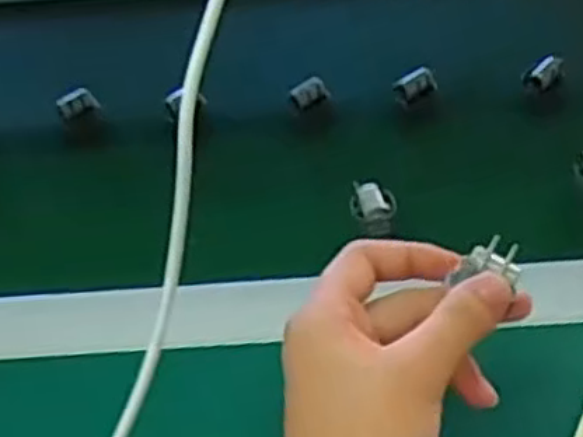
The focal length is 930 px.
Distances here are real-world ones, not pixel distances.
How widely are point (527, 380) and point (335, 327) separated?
0.130 meters

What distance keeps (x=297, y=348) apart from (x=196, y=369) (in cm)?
13.7

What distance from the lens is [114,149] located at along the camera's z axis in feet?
1.965

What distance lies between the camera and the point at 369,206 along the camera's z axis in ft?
1.734

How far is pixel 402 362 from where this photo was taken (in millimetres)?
334

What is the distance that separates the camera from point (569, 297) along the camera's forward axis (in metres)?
0.461

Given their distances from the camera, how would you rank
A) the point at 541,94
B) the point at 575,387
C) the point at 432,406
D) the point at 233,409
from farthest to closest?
the point at 541,94 > the point at 233,409 > the point at 575,387 > the point at 432,406

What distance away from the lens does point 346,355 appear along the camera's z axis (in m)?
0.339

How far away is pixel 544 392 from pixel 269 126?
26.6 centimetres

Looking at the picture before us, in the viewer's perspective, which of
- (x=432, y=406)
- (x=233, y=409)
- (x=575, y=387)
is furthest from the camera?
(x=233, y=409)

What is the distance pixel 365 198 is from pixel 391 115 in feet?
0.304

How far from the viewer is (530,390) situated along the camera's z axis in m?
0.429

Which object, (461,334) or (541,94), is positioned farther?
(541,94)

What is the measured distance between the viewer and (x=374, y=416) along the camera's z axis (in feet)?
1.062

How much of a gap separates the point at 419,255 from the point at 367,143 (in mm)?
229

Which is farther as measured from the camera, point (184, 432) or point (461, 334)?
point (184, 432)

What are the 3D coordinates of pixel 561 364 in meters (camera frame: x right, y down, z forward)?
(0.130, 0.070, 0.435)

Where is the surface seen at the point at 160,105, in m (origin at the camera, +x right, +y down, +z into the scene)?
(-0.085, -0.073, 0.617)

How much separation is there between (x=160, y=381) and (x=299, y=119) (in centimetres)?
21.4

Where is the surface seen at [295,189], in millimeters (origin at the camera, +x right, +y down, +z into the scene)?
(2, -18, 597)

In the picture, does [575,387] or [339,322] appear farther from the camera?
[575,387]

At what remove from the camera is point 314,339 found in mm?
349

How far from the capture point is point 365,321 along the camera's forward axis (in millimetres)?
365
